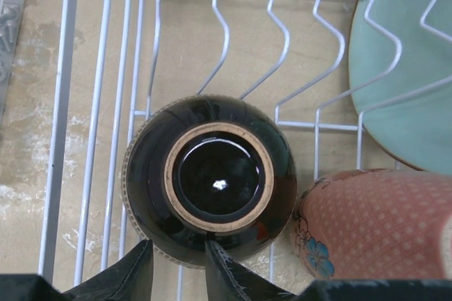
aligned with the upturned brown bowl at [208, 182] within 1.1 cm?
Nope.
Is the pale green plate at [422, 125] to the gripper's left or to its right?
Right.
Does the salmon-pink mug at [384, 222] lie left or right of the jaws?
Right.
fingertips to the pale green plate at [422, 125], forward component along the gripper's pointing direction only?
63 mm.
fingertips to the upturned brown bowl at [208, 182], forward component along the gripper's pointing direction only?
20 mm.
